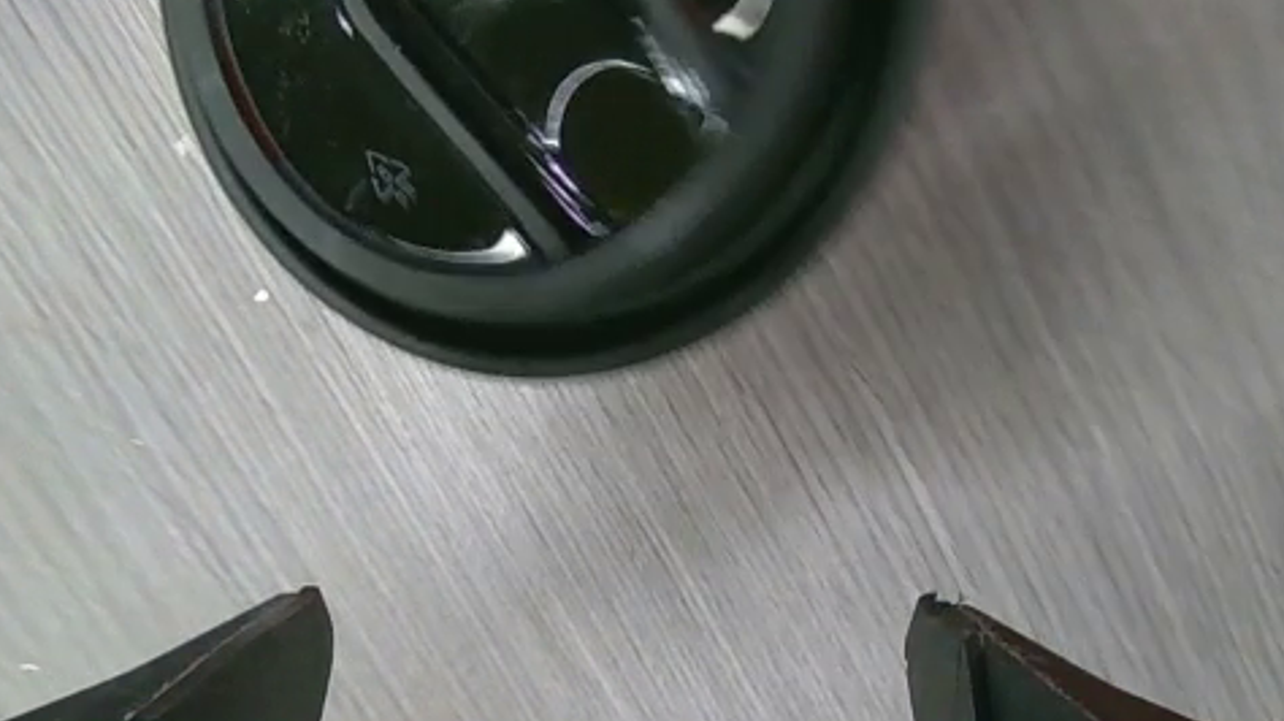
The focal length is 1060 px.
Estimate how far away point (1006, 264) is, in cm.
20.4
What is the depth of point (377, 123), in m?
0.11
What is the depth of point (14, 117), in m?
0.23
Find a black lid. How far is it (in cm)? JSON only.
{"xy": [540, 107], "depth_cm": 10.8}
